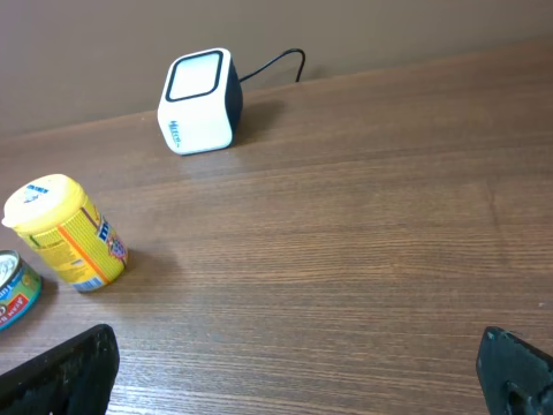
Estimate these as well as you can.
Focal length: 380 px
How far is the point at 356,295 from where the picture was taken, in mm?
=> ~255 mm
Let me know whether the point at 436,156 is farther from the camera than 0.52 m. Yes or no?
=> No
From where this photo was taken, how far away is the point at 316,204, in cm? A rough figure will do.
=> ~34 cm
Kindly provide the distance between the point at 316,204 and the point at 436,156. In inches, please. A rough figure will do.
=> ~5 in
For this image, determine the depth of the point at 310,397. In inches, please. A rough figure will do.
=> ~8 in
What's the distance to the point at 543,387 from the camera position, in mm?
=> ~67 mm
